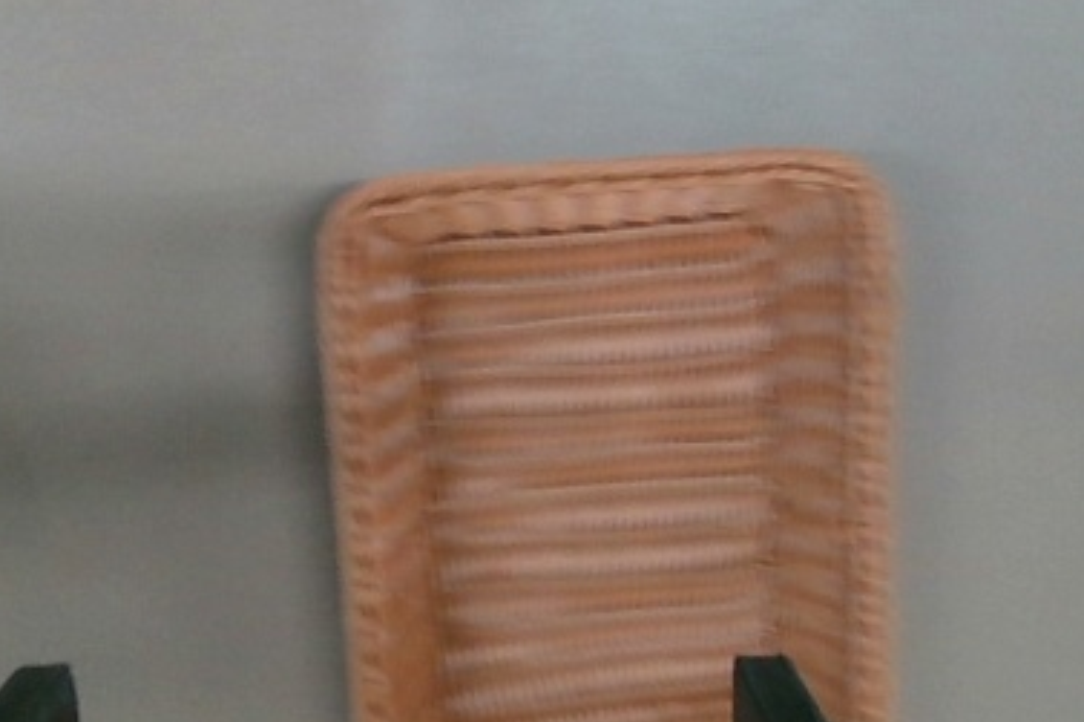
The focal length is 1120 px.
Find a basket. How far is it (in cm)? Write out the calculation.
Location: (605, 372)
Edge pixels: (340, 541), (888, 507)
Span in the image = √((888 - 340)² + (541 - 507)²) = 549 px
Physical span ≈ 24.5 cm
Depth = focal length · physical span / span in the image = 1120 · 24.5 / 549 = 50.0 cm
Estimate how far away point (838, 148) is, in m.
0.53
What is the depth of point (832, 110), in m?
0.53
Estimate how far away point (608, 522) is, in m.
0.55
